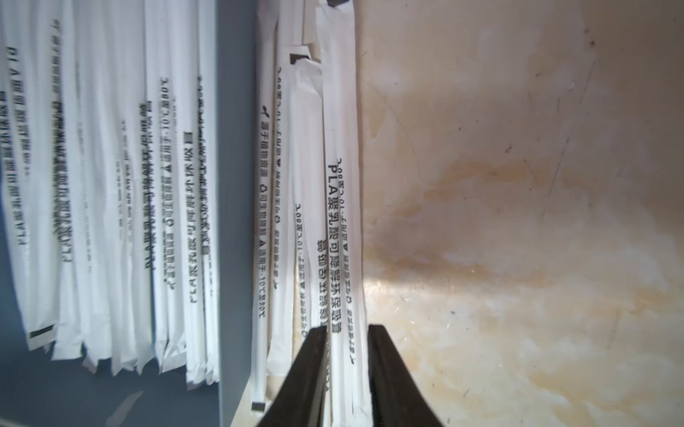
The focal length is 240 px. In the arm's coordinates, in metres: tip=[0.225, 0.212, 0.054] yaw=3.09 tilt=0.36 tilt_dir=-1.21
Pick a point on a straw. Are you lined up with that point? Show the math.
Straw: pixel (341, 221)
Spot straight below the gripper: (354, 293)
Gap right in the picture ≈ -0.008 m
Gap up in the picture ≈ 0.040 m
Picture right, in the arm's axes = (cos(yaw), sin(yaw)) = (cos(3.09), sin(3.09)) = (-0.999, 0.052)
Picture up, in the arm's axes = (-sin(yaw), cos(yaw)) = (-0.052, -0.999)
Move = gap right × picture right + gap up × picture up = -0.008 × (-0.999, 0.052) + 0.040 × (-0.052, -0.999) = (0.006, -0.040) m
Goal = tip + move = (0.225, 0.212) + (0.006, -0.040) = (0.231, 0.172) m
Length of the move = √(0.006² + (-0.040)²) = 0.040 m
Lined up (within 0.02 m)? 0.040 ≥ 0.02, so no
